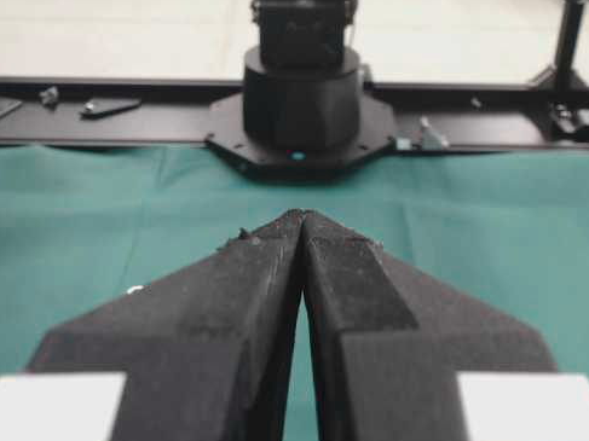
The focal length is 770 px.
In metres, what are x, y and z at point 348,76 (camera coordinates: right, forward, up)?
(0.047, 0.659, 0.124)

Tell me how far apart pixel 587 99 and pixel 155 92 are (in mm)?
459

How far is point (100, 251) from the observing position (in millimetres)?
556

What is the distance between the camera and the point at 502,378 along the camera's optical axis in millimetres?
59

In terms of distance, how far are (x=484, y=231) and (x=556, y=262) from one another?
0.195 feet

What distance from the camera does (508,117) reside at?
0.789 m

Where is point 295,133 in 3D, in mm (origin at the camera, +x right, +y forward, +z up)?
(1, 659, 75)

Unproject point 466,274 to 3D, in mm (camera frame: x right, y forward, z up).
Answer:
(124, 556, -39)

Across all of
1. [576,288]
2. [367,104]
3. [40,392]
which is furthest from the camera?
[367,104]

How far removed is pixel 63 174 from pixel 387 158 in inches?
11.00

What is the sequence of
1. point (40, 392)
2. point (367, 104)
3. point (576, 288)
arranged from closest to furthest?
point (40, 392), point (576, 288), point (367, 104)

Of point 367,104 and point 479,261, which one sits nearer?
point 479,261

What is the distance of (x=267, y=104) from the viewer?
2.152ft

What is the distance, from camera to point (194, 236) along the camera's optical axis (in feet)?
1.904

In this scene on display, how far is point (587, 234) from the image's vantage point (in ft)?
1.994

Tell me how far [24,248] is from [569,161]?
46.8 centimetres

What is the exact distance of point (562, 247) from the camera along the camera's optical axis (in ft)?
1.945

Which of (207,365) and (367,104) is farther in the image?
(367,104)

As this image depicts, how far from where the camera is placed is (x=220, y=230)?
0.588 m

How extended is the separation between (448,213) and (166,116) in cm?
29.5

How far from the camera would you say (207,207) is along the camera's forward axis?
61.2 centimetres

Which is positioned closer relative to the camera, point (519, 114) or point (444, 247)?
point (444, 247)

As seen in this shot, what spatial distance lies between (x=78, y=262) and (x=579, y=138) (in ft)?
1.625
